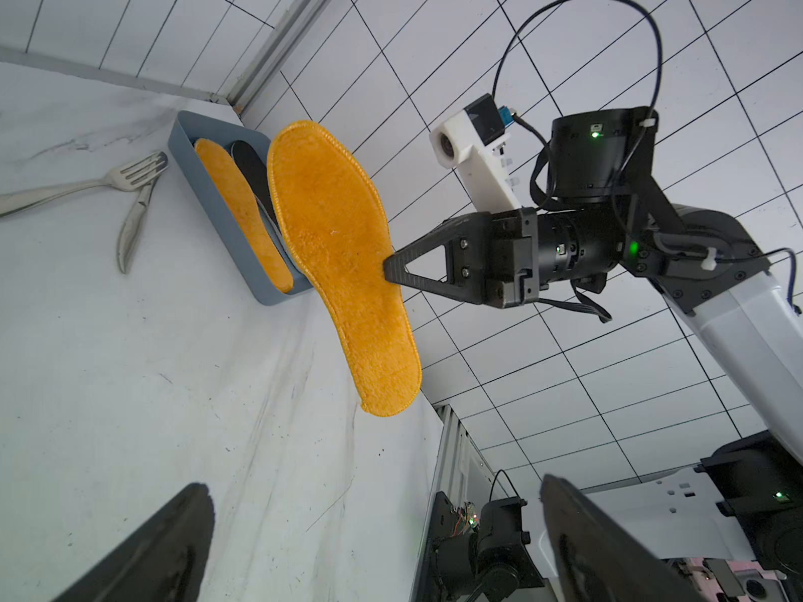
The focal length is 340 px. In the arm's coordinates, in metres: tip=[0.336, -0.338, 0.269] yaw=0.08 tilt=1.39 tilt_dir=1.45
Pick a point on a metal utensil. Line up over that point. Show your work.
Metal utensil: pixel (132, 229)
Where the gripper would land: below the image
Gap right in the image: about -0.102 m
Gap up in the image: about 0.275 m
Image right, in the arm's axes = (cos(yaw), sin(yaw)) = (cos(0.08), sin(0.08)) = (0.997, 0.080)
Image up, in the arm's axes = (-sin(yaw), cos(yaw)) = (-0.080, 0.997)
Move = gap right * image right + gap up * image up = -0.102 * (0.997, 0.080) + 0.275 * (-0.080, 0.997) = (-0.124, 0.266) m
Goal = tip + move = (0.336, -0.338) + (-0.124, 0.266) = (0.212, -0.072) m
Distance to move = sqrt((-0.124)^2 + 0.266^2) = 0.293 m
Lined up before moving (within 0.02 m)? 0.293 >= 0.02, so no
